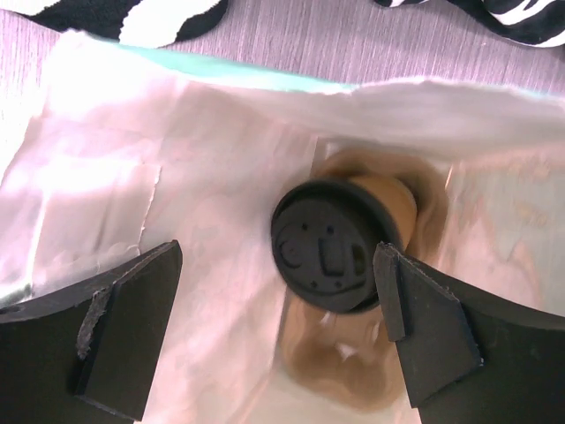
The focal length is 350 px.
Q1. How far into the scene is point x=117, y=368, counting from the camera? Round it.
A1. The depth is 10 centimeters.

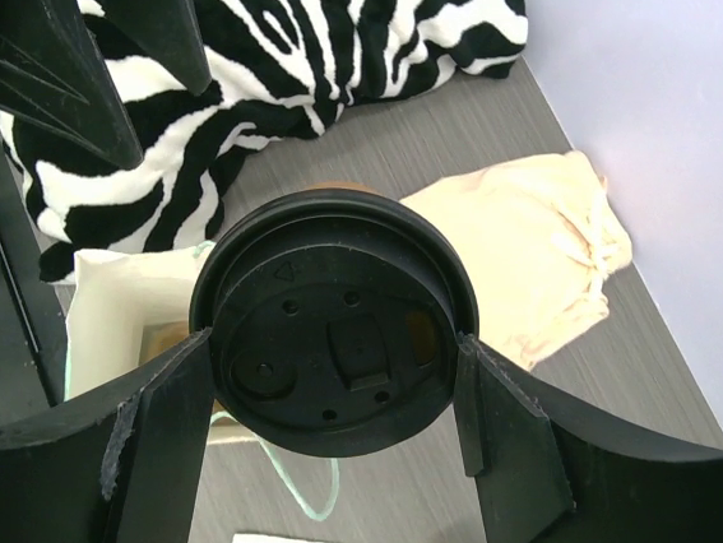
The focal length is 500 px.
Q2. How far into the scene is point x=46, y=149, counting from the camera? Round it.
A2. The depth is 46 centimeters.

